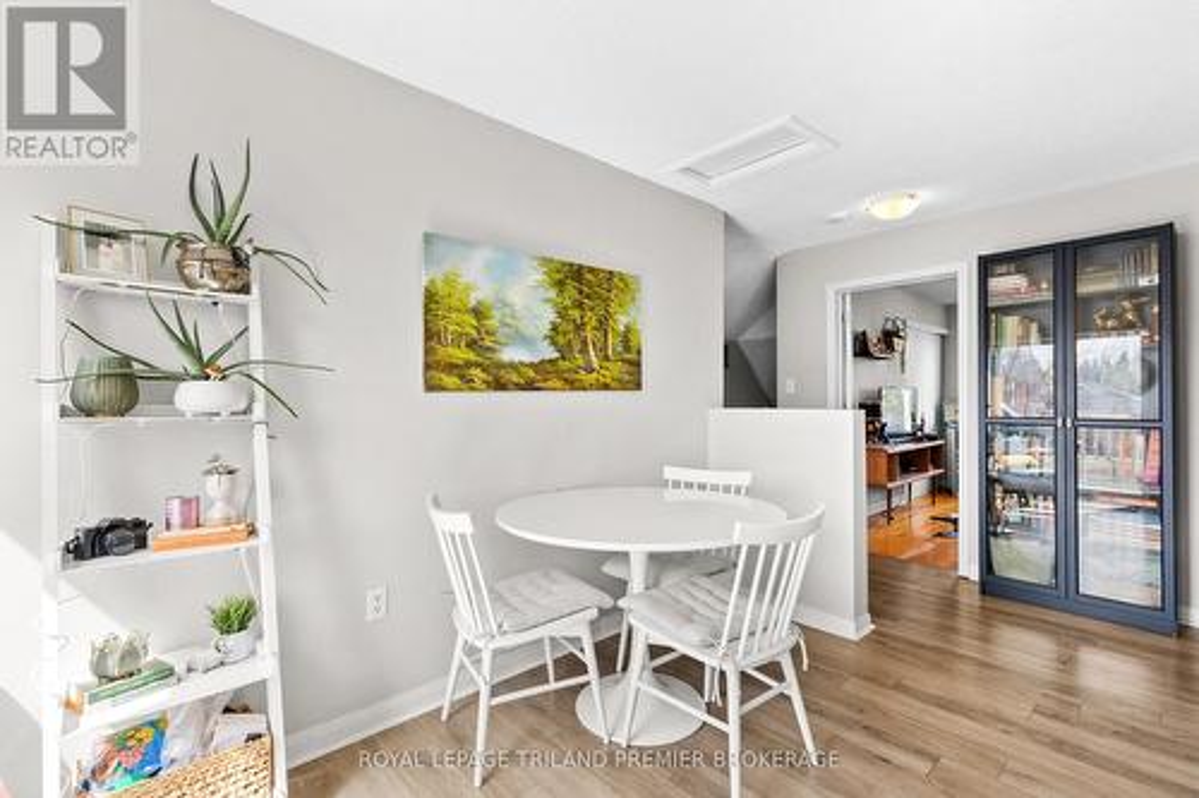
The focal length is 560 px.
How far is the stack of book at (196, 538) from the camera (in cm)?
145.6
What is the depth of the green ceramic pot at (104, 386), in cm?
135.1
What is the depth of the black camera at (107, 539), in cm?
135.5
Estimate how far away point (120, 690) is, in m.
1.357
